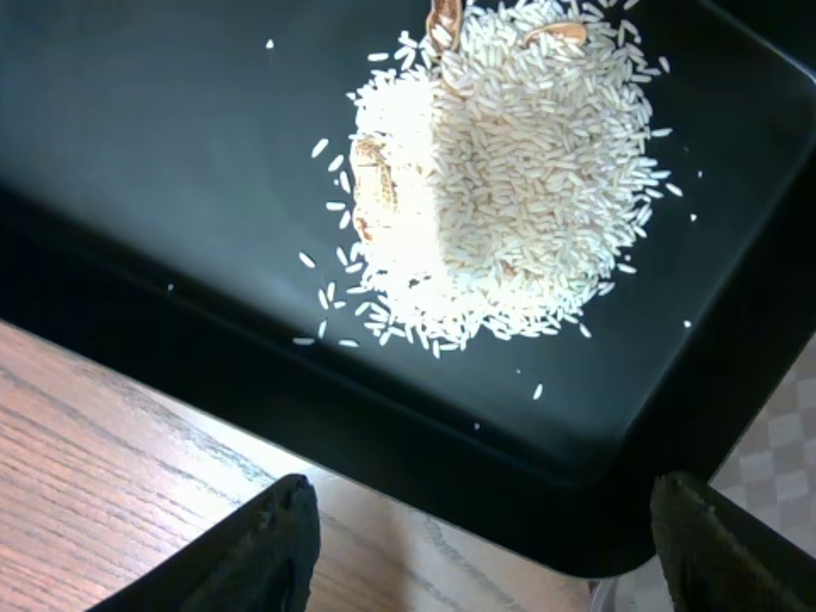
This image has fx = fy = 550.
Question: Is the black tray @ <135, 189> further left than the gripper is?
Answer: Yep

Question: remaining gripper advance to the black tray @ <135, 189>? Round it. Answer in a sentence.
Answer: Counting only the direction the gripper points, the black tray @ <135, 189> is ahead of the jaw tips by 0.10 m.

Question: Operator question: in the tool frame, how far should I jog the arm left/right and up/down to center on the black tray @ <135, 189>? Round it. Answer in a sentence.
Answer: In the tool frame, pointing the fingers straight at the black tray @ <135, 189> calls for a shift of 0.11 m to the left and 0.03 m up.

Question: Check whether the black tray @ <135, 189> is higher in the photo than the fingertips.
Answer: Yep.

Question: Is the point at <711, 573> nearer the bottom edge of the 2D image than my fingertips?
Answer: Yep.

